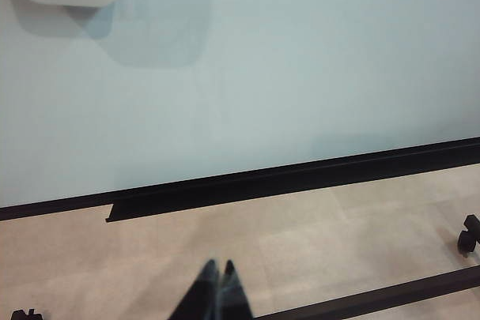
I need to center on the whiteboard near 310,59. Shift left or right? Tell me briefly.
Right, I think.

How far ahead, along the approach direction, is the whiteboard near 310,59 from the gripper fingers? Tell me briefly.
Approximately 0.246 m.

